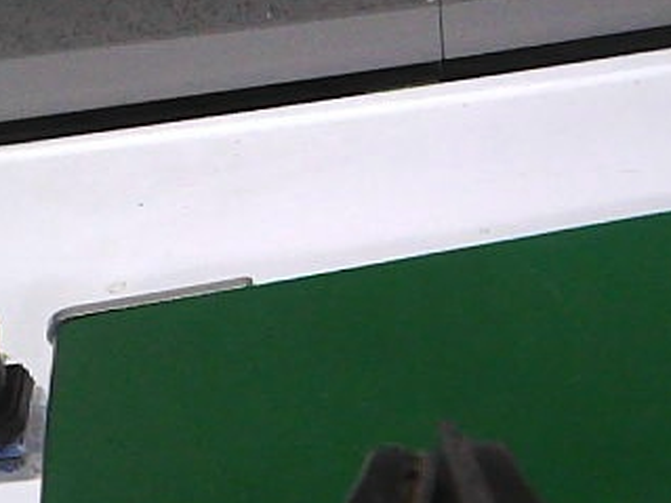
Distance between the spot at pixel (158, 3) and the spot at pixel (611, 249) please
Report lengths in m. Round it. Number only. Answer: 0.26
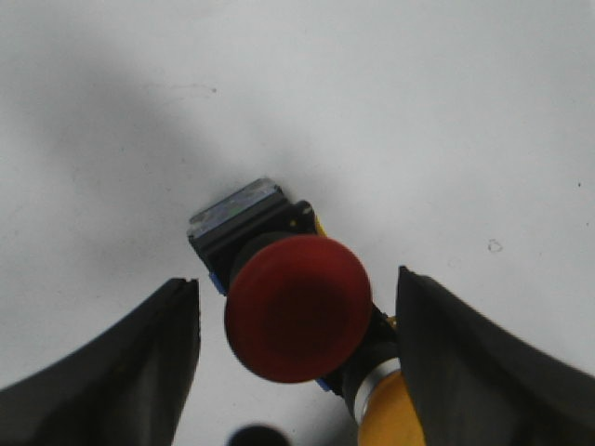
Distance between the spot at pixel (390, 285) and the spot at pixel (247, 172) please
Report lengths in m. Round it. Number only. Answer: 0.09
